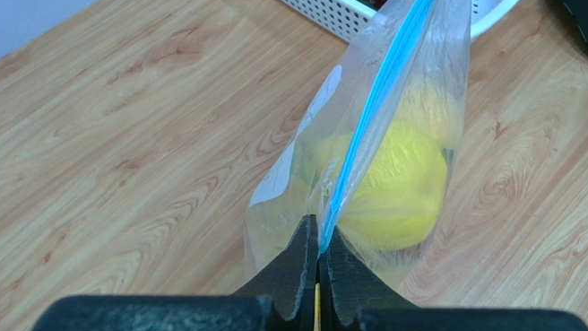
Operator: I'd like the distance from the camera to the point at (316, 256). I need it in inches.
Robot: 4 inches
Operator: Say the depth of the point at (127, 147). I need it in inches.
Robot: 17 inches
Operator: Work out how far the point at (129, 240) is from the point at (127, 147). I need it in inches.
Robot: 4 inches
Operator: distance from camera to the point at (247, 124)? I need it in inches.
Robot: 17 inches
